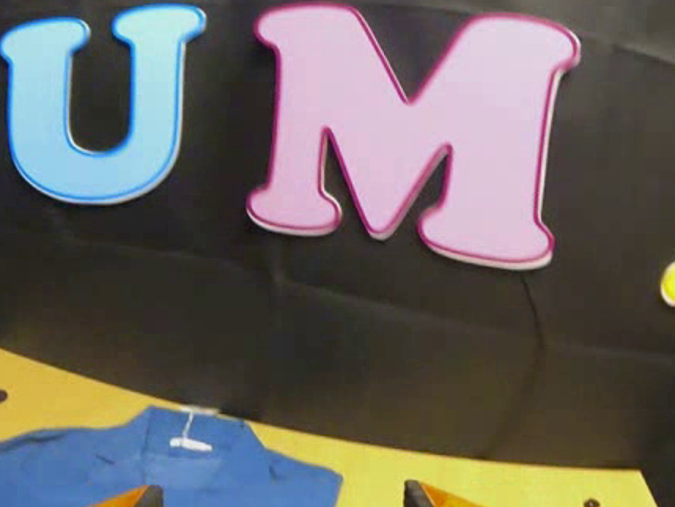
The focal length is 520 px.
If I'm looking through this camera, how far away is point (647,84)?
47.2 centimeters
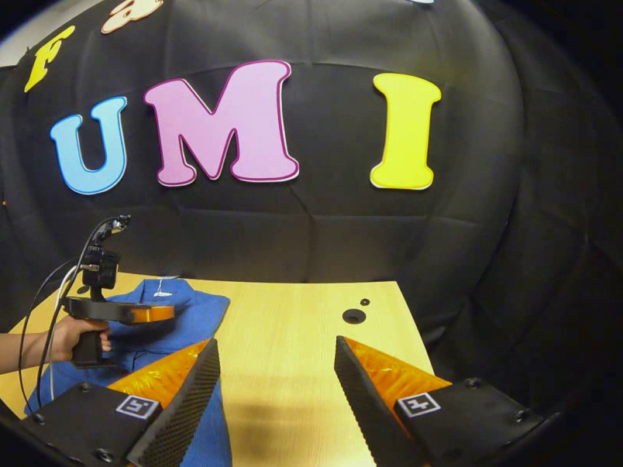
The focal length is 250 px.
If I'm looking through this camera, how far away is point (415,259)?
68.5 centimeters
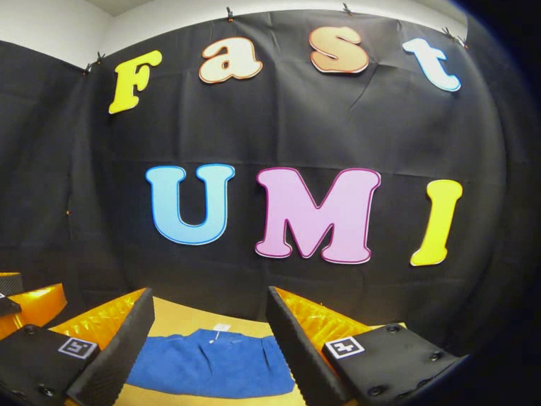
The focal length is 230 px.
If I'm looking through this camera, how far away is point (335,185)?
64.1 centimeters
